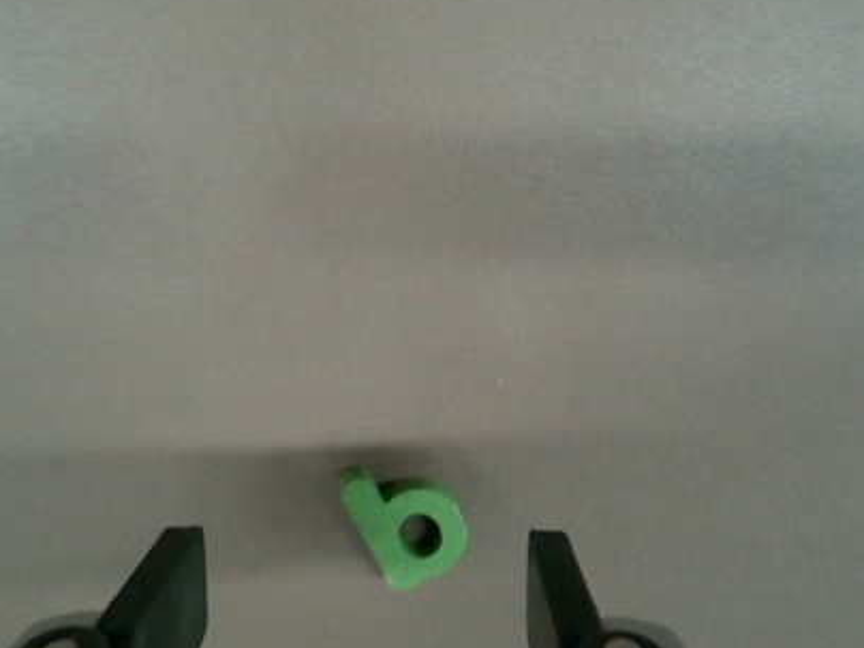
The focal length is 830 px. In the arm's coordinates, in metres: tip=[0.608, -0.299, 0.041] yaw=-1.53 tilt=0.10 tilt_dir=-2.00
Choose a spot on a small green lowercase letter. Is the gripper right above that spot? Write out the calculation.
Small green lowercase letter: pixel (409, 533)
Spot straight below the gripper: (358, 522)
Error right in the image ~ 0.013 m
Error up in the image ~ -0.007 m
Image right, in the arm's axes = (cos(yaw), sin(yaw)) = (cos(-1.53), sin(-1.53)) = (0.041, -0.999)
Image up, in the arm's axes = (-sin(yaw), cos(yaw)) = (0.999, 0.041)
Move = error right * image right + error up * image up = 0.013 * (0.041, -0.999) + (-0.007) * (0.999, 0.041) = (-0.006, -0.013) m
New position = tip + move = (0.608, -0.299) + (-0.006, -0.013) = (0.602, -0.312) m
Distance to move = sqrt((-0.006)**2 + (-0.013)**2) = 0.014 m
Lined up (within 0.02 m)? 0.014 < 0.02, so yes
